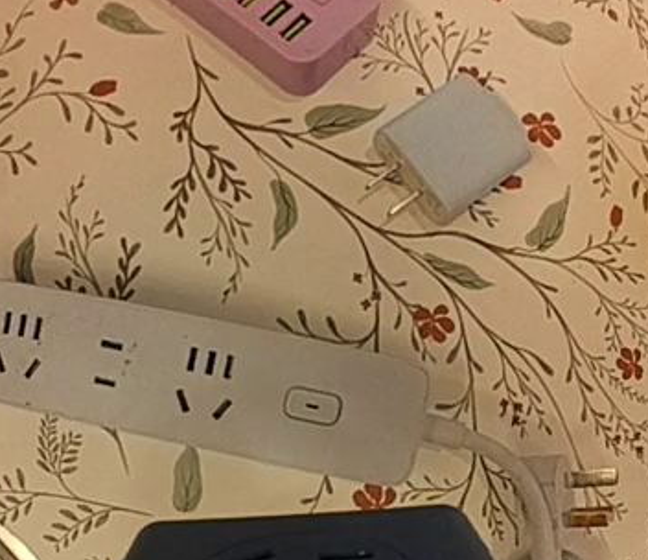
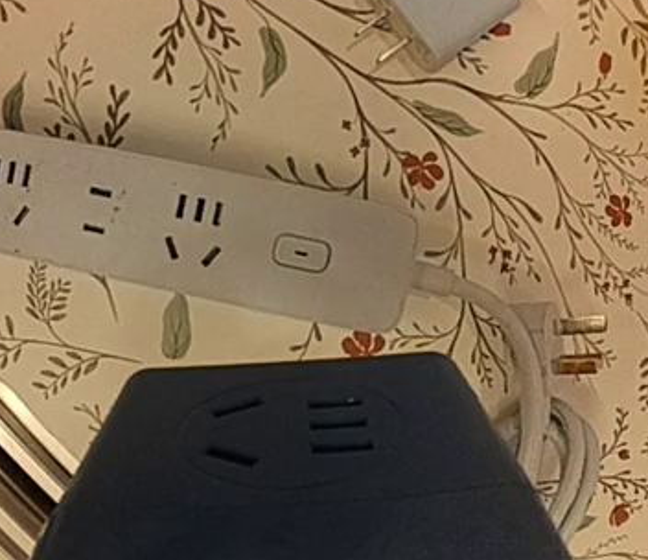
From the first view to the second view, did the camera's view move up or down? down
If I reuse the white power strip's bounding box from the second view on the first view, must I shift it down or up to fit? down
